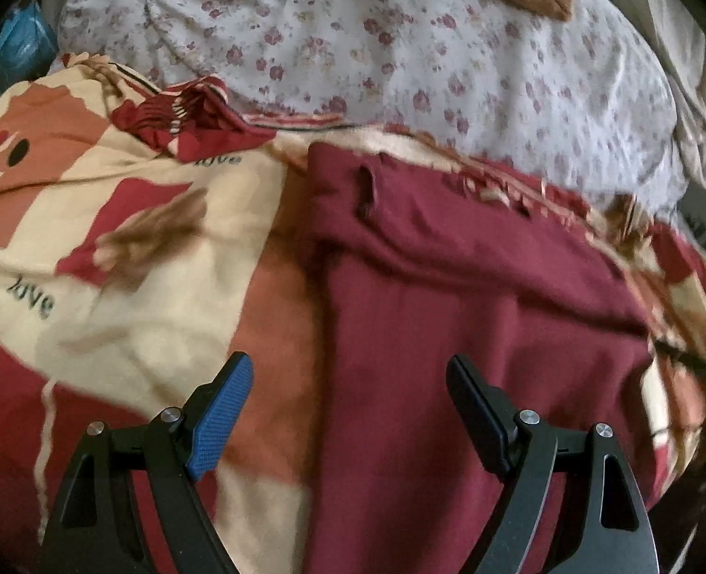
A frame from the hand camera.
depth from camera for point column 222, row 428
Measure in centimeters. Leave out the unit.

7.7

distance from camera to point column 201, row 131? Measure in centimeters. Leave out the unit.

28.6

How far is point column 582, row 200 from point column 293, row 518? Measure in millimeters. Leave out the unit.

576

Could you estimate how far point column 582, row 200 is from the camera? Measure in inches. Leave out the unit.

14.9

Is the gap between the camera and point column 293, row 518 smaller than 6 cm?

no

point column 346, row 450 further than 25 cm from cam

no

